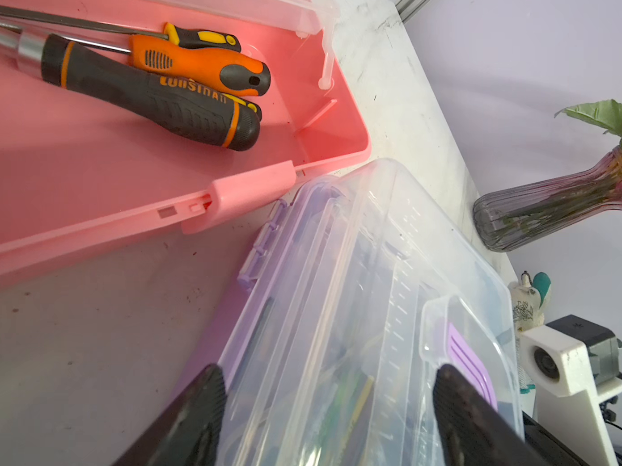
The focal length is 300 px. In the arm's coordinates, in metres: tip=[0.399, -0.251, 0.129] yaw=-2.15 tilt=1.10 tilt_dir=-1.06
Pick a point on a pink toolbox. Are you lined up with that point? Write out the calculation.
Pink toolbox: at (46, 176)
Spot straight below the gripper: (203, 373)
Gap right in the image ≈ -0.093 m
Gap up in the image ≈ 0.082 m
Image right, in the arm's axes = (cos(yaw), sin(yaw)) = (cos(-2.15), sin(-2.15)) = (-0.547, -0.837)
Image up, in the arm's axes = (-sin(yaw), cos(yaw)) = (0.837, -0.547)
Move = gap right × image right + gap up × image up = -0.093 × (-0.547, -0.837) + 0.082 × (0.837, -0.547) = (0.120, 0.033) m
New position = tip + move = (0.399, -0.251) + (0.120, 0.033) = (0.519, -0.218) m
Distance to move = √(0.120² + 0.033²) = 0.124 m
Lined up (within 0.02 m)? 0.124 ≥ 0.02, so no
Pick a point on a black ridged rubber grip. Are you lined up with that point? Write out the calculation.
Black ridged rubber grip: at (186, 107)
Spot straight below the gripper: (203, 373)
Gap right in the image ≈ -0.046 m
Gap up in the image ≈ 0.136 m
Image right, in the arm's axes = (cos(yaw), sin(yaw)) = (cos(-2.15), sin(-2.15)) = (-0.547, -0.837)
Image up, in the arm's axes = (-sin(yaw), cos(yaw)) = (0.837, -0.547)
Move = gap right × image right + gap up × image up = -0.046 × (-0.547, -0.837) + 0.136 × (0.837, -0.547) = (0.139, -0.036) m
New position = tip + move = (0.399, -0.251) + (0.139, -0.036) = (0.538, -0.287) m
Distance to move = √(0.139² + (-0.036)²) = 0.144 m
Lined up (within 0.02 m)? 0.144 ≥ 0.02, so no
